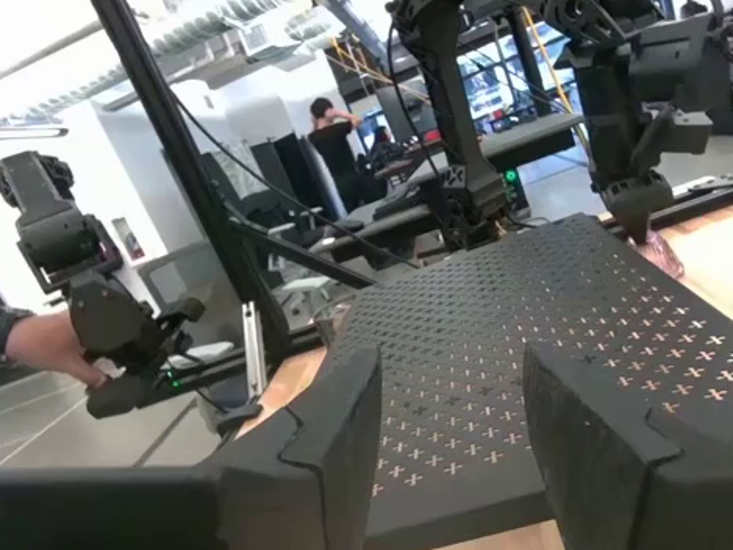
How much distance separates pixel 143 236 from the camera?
5389mm

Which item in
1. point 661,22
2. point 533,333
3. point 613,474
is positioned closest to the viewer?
point 613,474

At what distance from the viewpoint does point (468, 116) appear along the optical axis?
0.679m

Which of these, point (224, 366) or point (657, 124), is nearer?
point (657, 124)

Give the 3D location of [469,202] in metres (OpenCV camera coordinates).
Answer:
(0.146, -0.102, 0.703)

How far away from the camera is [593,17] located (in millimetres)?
434

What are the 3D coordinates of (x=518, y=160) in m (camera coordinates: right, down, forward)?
(0.369, -0.278, 1.203)

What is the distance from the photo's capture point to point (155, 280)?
2054mm

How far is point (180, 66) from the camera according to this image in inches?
203.58

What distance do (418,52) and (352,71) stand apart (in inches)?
193.46

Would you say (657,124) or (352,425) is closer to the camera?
(352,425)

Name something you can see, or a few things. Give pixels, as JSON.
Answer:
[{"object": "tray", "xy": [452, 446]}]

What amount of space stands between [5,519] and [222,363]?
2.929 feet

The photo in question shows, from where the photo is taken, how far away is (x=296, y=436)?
6.7cm

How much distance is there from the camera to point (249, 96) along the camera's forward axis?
17.817 ft

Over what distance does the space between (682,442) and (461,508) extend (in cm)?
12.8

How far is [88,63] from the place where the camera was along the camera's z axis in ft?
15.426

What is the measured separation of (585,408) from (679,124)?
0.519m
